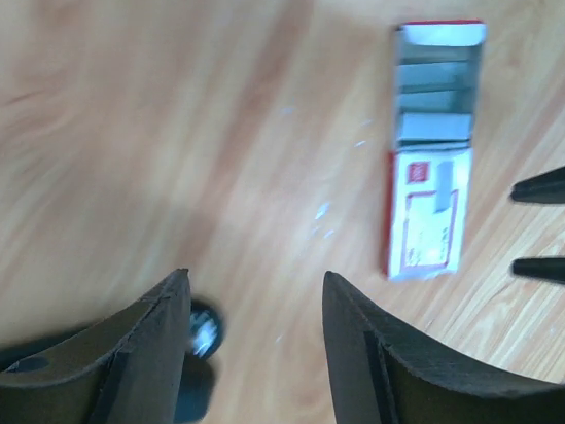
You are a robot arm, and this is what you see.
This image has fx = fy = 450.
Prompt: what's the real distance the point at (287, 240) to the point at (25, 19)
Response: About 16 cm.

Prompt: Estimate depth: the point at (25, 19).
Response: About 18 cm.

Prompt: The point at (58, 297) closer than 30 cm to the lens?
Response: Yes.

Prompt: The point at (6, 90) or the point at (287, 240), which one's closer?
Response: The point at (6, 90).

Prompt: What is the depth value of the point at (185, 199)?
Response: About 22 cm.

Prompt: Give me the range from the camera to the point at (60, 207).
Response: About 21 cm.

